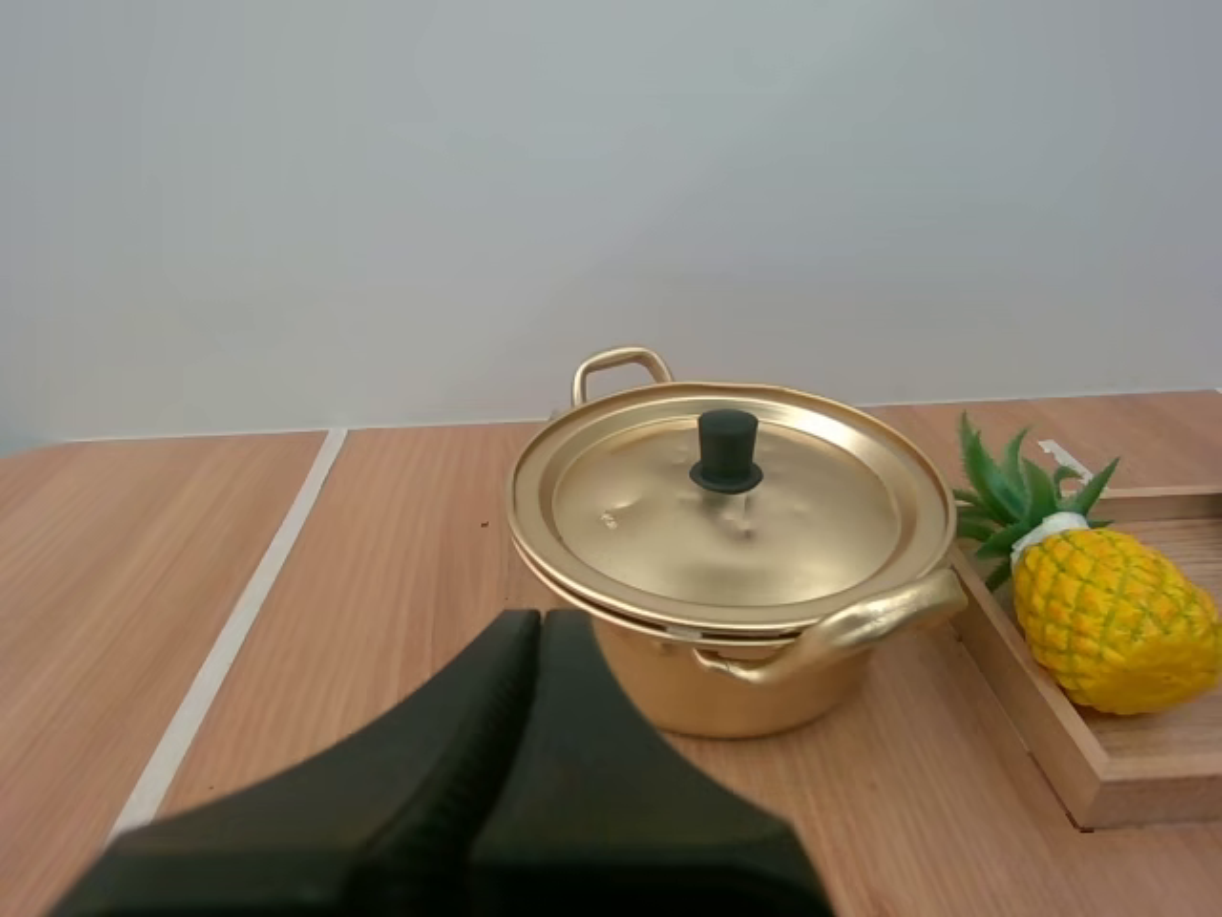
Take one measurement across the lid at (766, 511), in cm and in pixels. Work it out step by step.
True size ≈ 16.5 cm
Edges: (508, 493), (954, 525)
Size in pixels = √((954 − 508)² + (525 − 493)²) = 447 px
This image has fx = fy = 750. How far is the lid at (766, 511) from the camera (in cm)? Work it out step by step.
Depth = focal length × true size / size in pixels = 750 × 16.5 / 447 = 27.7 cm
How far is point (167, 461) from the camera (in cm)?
45.6
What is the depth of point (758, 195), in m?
0.43
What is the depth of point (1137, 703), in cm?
25.3
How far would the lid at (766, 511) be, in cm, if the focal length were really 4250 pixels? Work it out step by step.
Depth = focal length × true size / size in pixels = 4250 × 16.5 / 447 = 156.9 cm
